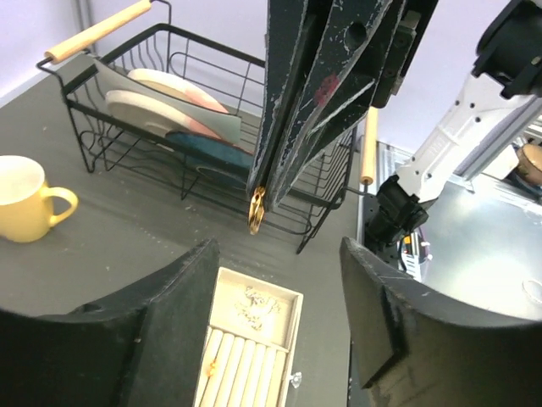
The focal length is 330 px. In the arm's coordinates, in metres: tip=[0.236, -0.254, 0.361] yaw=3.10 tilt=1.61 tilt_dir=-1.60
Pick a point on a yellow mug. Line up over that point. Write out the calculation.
Yellow mug: at (25, 199)
Where the gripper would land: (215, 405)
Offset right in the image ≈ -0.261 m
Offset up in the image ≈ 0.178 m
Image right, in the arm's axes = (cos(yaw), sin(yaw)) = (cos(3.10), sin(3.10)) = (-0.999, 0.042)
Image up, in the arm's axes = (-sin(yaw), cos(yaw)) = (-0.042, -0.999)
Move = offset right * image right + offset up * image up = -0.261 * (-0.999, 0.042) + 0.178 * (-0.042, -0.999) = (0.253, -0.189) m
Goal = tip + move = (0.236, -0.254) + (0.253, -0.189) = (0.489, -0.443) m
Length of the move = sqrt(0.253^2 + (-0.189)^2) = 0.316 m
Already lined up (within 0.02 m)? 0.316 >= 0.02, so no
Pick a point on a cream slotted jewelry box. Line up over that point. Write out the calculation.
Cream slotted jewelry box: at (298, 298)
Where the gripper would land: (215, 405)
Offset right in the image ≈ 0.103 m
Offset up in the image ≈ 0.140 m
Image right, in the arm's axes = (cos(yaw), sin(yaw)) = (cos(3.10), sin(3.10)) = (-0.999, 0.042)
Image up, in the arm's axes = (-sin(yaw), cos(yaw)) = (-0.042, -0.999)
Move = offset right * image right + offset up * image up = 0.103 * (-0.999, 0.042) + 0.140 * (-0.042, -0.999) = (-0.109, -0.136) m
Goal = tip + move = (0.236, -0.254) + (-0.109, -0.136) = (0.127, -0.390) m
Length of the move = sqrt((-0.109)^2 + (-0.136)^2) = 0.174 m
Already lined up (within 0.02 m)? 0.174 >= 0.02, so no
